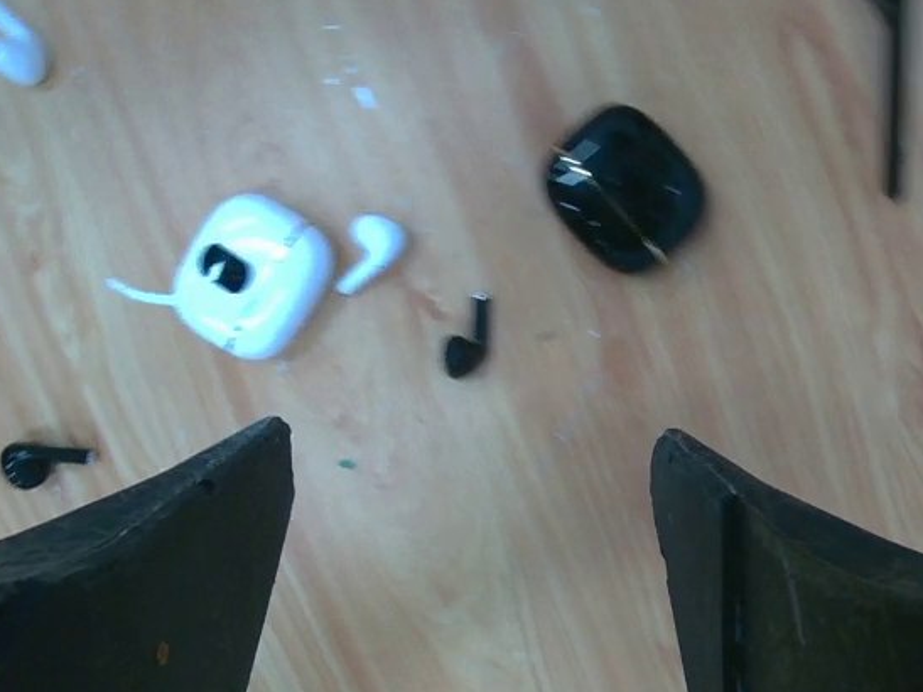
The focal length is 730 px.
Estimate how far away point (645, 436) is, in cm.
26.6
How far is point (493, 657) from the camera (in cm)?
27.9
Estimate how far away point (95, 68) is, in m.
0.257
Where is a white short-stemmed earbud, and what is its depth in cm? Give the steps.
Position in the image: (378, 235)
Opposite edges: (366, 283), (384, 216)
Span in the image = sqrt((384 - 366)^2 + (283 - 216)^2) = 69 px
Actual span: about 2.4 cm
Depth = focal length * actual span / span in the image = 730 * 2.4 / 69 = 25.4 cm
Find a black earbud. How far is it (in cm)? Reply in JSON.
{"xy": [26, 459], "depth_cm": 26.6}
